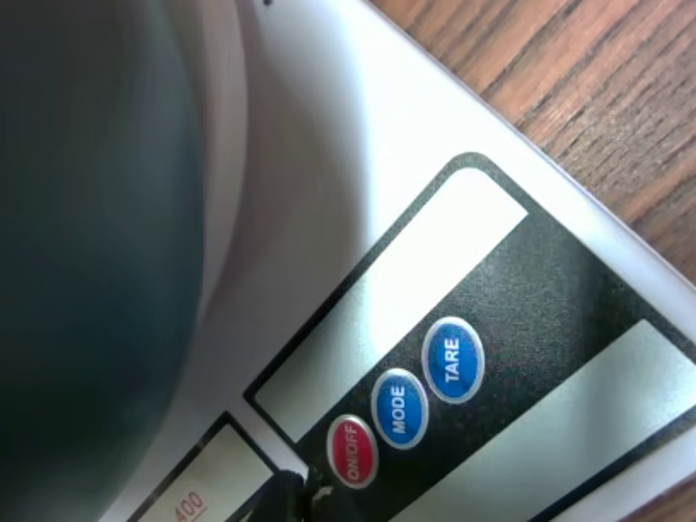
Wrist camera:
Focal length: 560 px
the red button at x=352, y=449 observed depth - 0.110 m
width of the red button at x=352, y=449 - 0.011 m
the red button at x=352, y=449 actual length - 0.015 m
